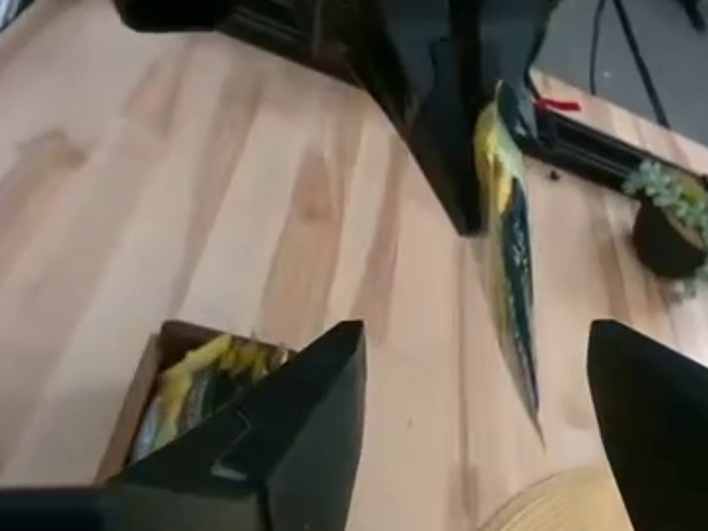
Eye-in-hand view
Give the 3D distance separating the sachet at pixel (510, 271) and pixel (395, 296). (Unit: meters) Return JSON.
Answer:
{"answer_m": 0.314}
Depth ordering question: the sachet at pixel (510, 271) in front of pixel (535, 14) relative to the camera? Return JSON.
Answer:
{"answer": true}
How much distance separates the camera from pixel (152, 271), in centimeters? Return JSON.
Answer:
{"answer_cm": 40.0}
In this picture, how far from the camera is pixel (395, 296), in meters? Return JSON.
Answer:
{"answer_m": 0.452}
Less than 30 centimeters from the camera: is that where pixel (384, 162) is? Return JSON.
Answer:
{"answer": false}
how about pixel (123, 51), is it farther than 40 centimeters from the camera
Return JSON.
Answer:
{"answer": true}
